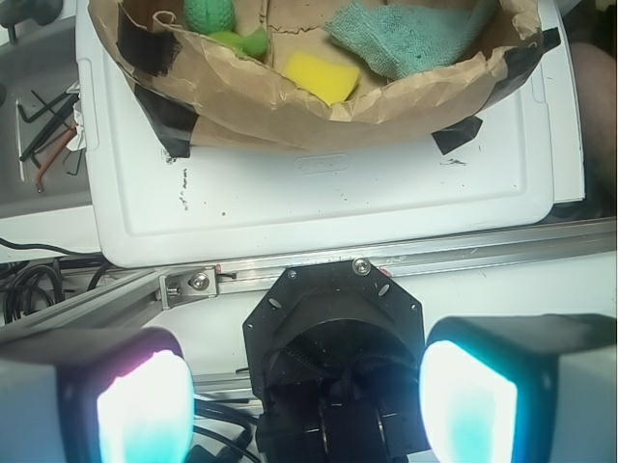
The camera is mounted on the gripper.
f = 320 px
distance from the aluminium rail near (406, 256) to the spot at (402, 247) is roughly 0.8cm
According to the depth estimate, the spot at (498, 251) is 26.2cm from the camera.
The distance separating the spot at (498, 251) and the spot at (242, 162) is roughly 22.8cm.
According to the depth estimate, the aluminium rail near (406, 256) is 26.3cm from the camera.
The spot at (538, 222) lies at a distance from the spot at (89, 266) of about 40.5cm.
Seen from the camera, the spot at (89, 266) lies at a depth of 29.2cm.
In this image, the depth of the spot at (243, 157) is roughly 26.4cm.
